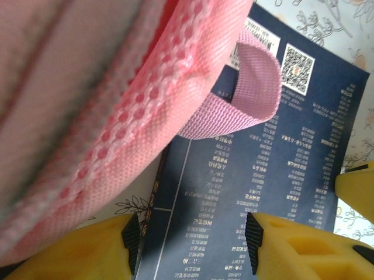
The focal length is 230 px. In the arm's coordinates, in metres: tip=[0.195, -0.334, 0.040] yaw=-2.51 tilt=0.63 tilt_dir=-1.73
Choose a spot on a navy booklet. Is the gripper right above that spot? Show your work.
Navy booklet: pixel (263, 175)
Going straight down, the gripper lands at: (174, 209)
Offset right in the picture ≈ 0.056 m
Offset up in the picture ≈ 0.012 m
Picture right, in the arm's axes = (cos(yaw), sin(yaw)) = (cos(-2.51), sin(-2.51)) = (-0.807, -0.590)
Picture up, in the arm's axes = (-sin(yaw), cos(yaw)) = (0.590, -0.807)
Move = offset right × picture right + offset up × picture up = 0.056 × (-0.807, -0.590) + 0.012 × (0.590, -0.807) = (-0.038, -0.043) m
Target = tip + move = (0.195, -0.334) + (-0.038, -0.043) = (0.157, -0.377) m
Length of the move = √((-0.038)² + (-0.043)²) = 0.057 m
Lined up (within 0.02 m)? 0.057 ≥ 0.02, so no
